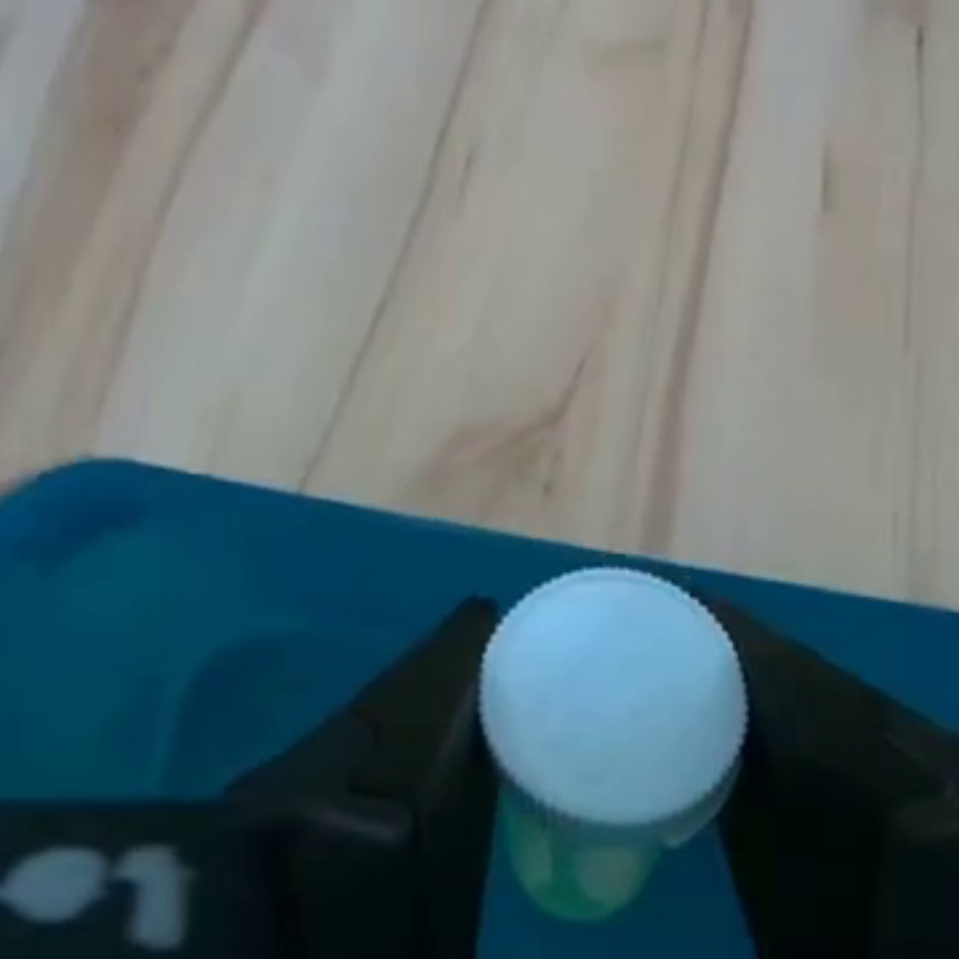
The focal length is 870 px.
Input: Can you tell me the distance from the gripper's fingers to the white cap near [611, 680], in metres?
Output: 0.028
